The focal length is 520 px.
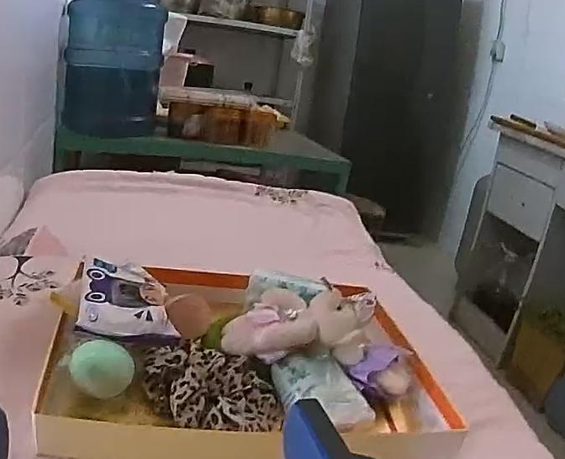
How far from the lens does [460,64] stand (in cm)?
260.2

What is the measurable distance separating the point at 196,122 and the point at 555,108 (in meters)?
1.62

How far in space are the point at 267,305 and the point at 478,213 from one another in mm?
1712

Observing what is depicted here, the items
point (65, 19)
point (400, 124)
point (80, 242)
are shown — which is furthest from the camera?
point (400, 124)

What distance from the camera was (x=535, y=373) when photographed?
1.41 meters

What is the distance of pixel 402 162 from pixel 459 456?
2.29 metres

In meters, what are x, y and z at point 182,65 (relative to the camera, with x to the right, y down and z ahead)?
(-0.329, -0.584, 1.739)

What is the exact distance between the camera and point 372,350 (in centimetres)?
39.9

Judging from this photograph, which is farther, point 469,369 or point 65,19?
point 65,19

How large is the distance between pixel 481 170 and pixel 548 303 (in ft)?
3.60

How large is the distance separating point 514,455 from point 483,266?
1533mm

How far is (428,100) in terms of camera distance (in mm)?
2471

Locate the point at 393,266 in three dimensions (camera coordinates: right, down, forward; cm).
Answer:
(51.4, 15.7, 232.5)

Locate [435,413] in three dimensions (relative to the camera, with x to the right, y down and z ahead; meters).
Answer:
(0.128, 0.139, 0.380)

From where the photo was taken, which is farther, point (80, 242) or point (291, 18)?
point (291, 18)

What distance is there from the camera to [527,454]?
0.38m

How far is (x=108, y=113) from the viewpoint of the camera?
4.190 feet

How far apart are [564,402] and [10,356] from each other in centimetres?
36.8

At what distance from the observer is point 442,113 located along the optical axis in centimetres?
252.7

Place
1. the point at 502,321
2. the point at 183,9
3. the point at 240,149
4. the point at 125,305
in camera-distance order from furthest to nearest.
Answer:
the point at 183,9, the point at 502,321, the point at 240,149, the point at 125,305

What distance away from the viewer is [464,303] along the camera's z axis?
6.013 feet

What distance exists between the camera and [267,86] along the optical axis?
8.666 ft
